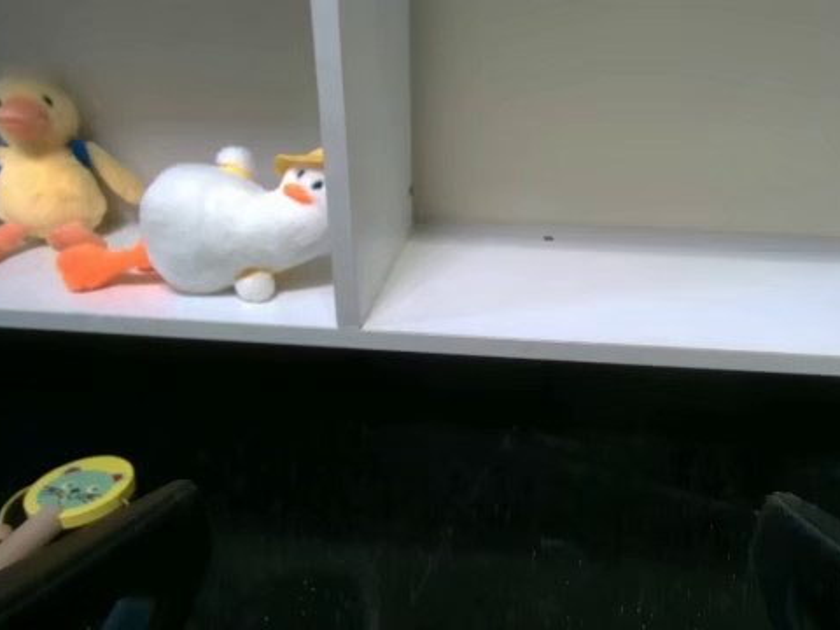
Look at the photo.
Input: If the yellow duckling were exchanged with the white goose, would the yellow duckling have to travel rightward in the camera's view?
A. yes
B. no
Output: A. yes
Input: Which way would you flick the white goose, left or right from the camera's view, to shrink its gap to the rattle?
A. right
B. left
Output: B. left
Input: Zoomed in at the bottom of this image and scrolling up, which of the yellow duckling or the rattle comes into view first?
A. the yellow duckling
B. the rattle
Output: B. the rattle
